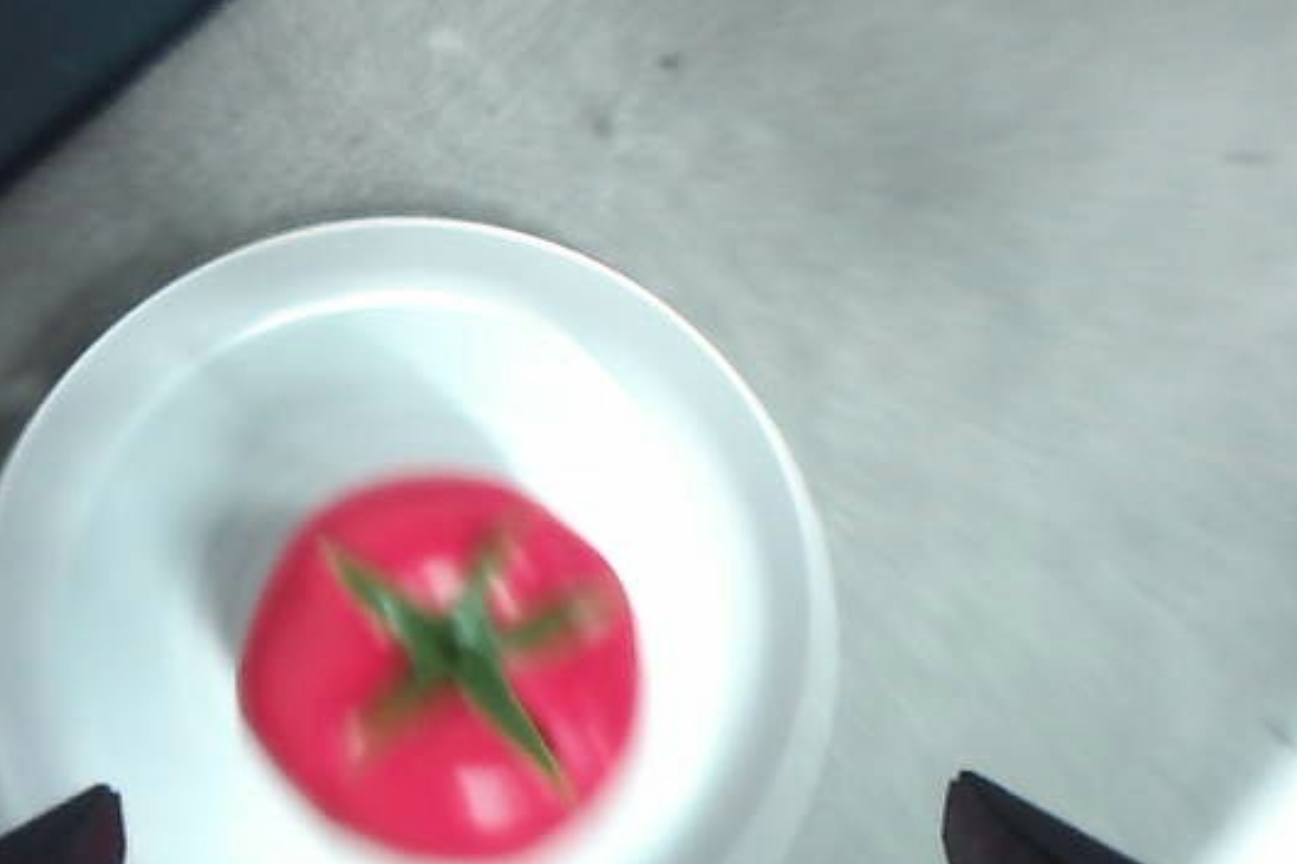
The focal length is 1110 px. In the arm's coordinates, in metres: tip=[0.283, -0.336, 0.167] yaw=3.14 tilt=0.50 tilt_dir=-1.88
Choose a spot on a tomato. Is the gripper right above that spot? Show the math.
Tomato: pixel (441, 674)
Where the gripper would land: (469, 754)
Gap right in the picture ≈ -0.005 m
Gap up in the picture ≈ 0.016 m
Picture right, in the arm's axes = (cos(yaw), sin(yaw)) = (cos(3.14), sin(3.14)) = (-1.000, 0.002)
Picture up, in the arm's axes = (-sin(yaw), cos(yaw)) = (-0.002, -1.000)
Move = gap right * picture right + gap up * picture up = -0.005 * (-1.000, 0.002) + 0.016 * (-0.002, -1.000) = (0.005, -0.016) m
Target = tip + move = (0.283, -0.336) + (0.005, -0.016) = (0.288, -0.352) m
Length of the move = sqrt(0.005^2 + (-0.016)^2) = 0.017 m
Lined up (within 0.02 m)? 0.017 < 0.02, so yes
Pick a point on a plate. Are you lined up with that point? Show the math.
Plate: pixel (338, 356)
Where the gripper would land: (469, 754)
Gap right in the picture ≈ -0.026 m
Gap up in the picture ≈ 0.087 m
Picture right, in the arm's axes = (cos(yaw), sin(yaw)) = (cos(3.14), sin(3.14)) = (-1.000, 0.002)
Picture up, in the arm's axes = (-sin(yaw), cos(yaw)) = (-0.002, -1.000)
Move = gap right * picture right + gap up * picture up = -0.026 * (-1.000, 0.002) + 0.087 * (-0.002, -1.000) = (0.026, -0.087) m
Target = tip + move = (0.283, -0.336) + (0.026, -0.087) = (0.309, -0.423) m
Length of the move = sqrt(0.026^2 + (-0.087)^2) = 0.091 m
Lined up (within 0.02 m)? 0.091 >= 0.02, so no
